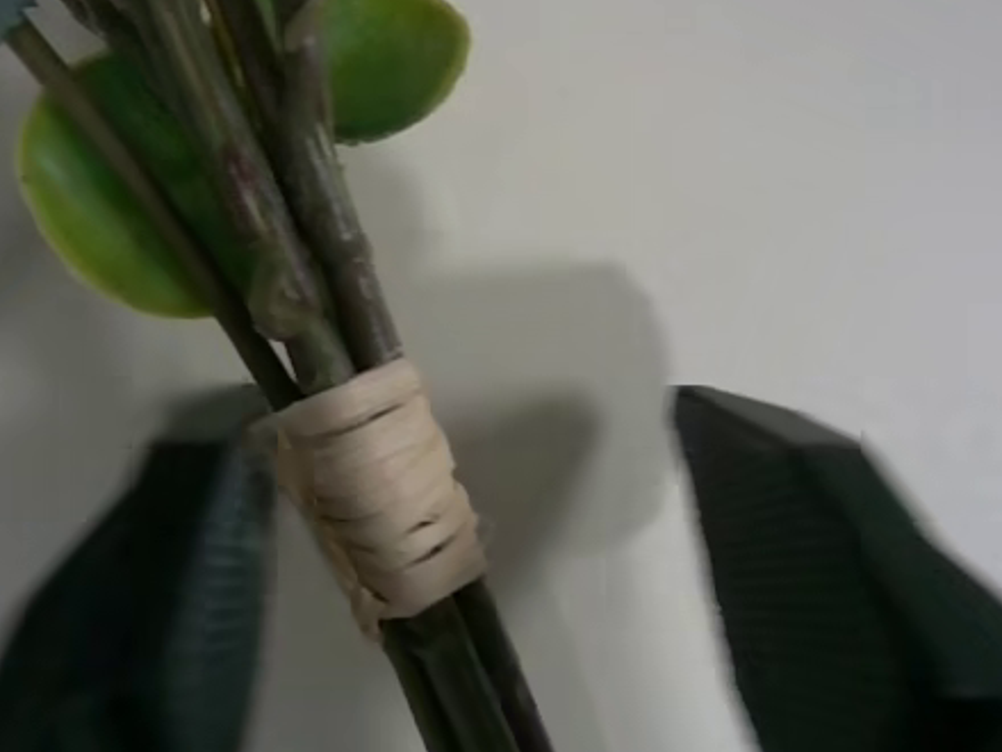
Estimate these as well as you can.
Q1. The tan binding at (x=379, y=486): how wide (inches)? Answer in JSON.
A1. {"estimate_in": 0.6}

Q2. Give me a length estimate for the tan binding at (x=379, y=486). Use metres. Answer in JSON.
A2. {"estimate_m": 0.023}

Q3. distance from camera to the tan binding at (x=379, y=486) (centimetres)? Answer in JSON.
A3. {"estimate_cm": 8.6}

